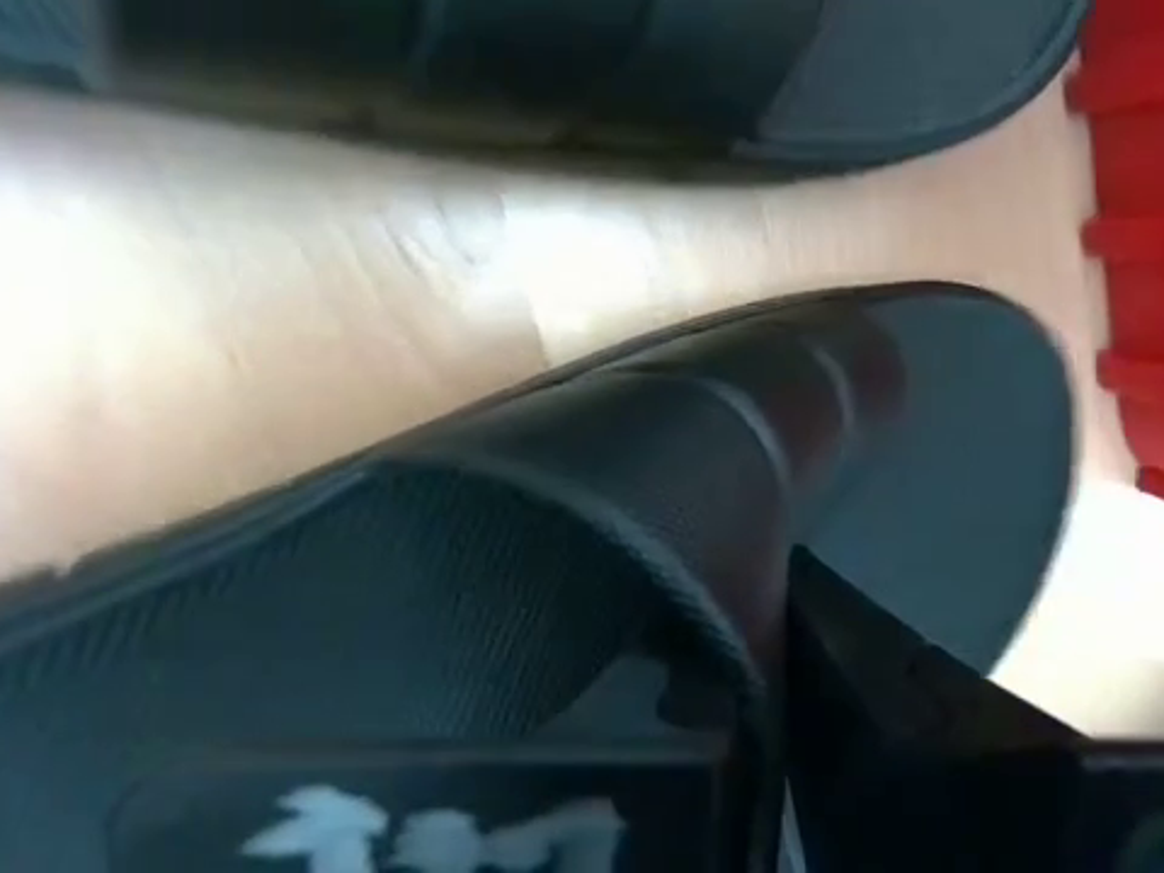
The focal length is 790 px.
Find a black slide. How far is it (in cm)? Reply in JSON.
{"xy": [430, 69], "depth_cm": 10.6}
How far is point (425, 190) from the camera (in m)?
0.13
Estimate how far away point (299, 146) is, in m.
0.12
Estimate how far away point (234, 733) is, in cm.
11.8
